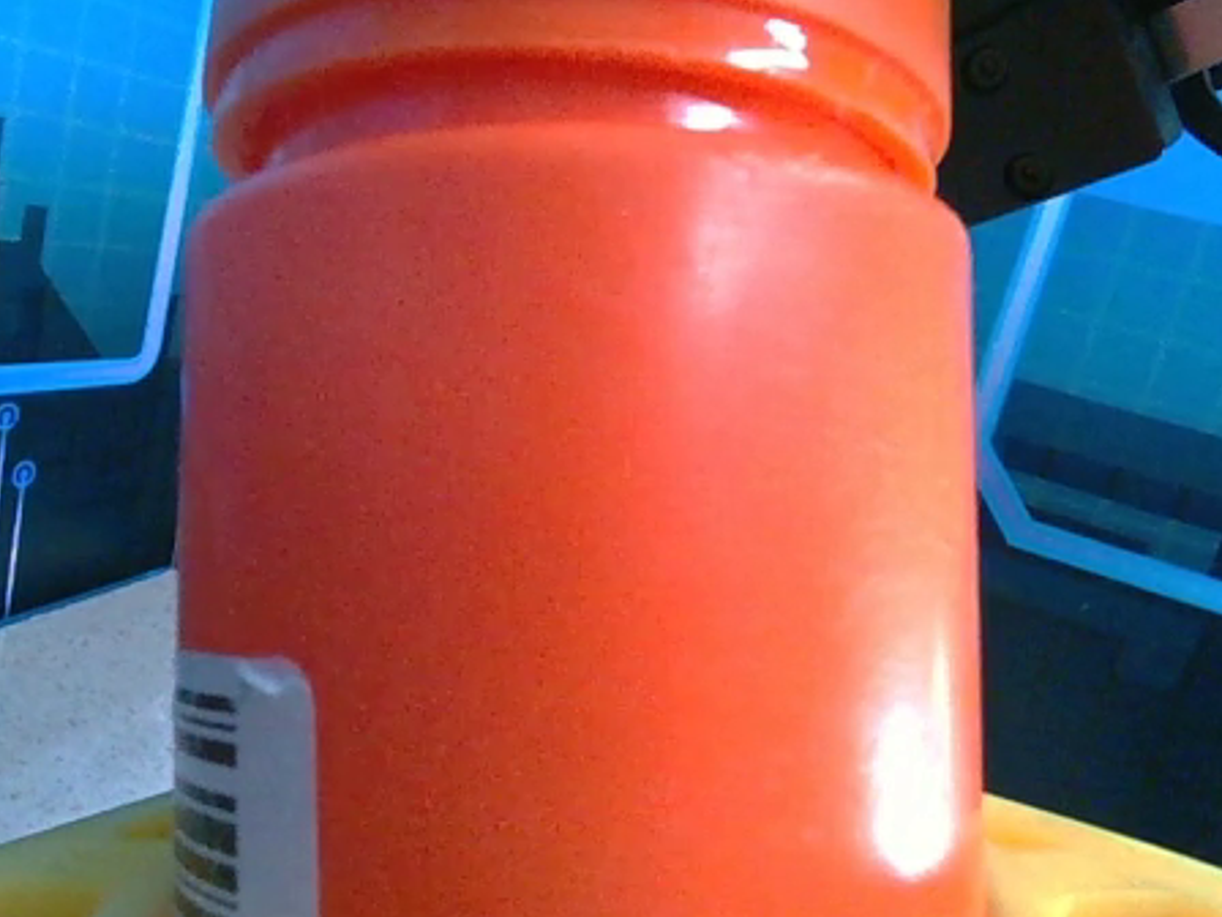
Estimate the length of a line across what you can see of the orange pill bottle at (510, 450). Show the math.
Physical size ≈ 4.6 cm
Edge pixels: (181, 450), (972, 450)
Apparent size = 972 - 181 = 791 px
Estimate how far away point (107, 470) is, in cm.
72.1
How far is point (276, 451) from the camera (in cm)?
5.4
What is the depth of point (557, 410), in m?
0.050
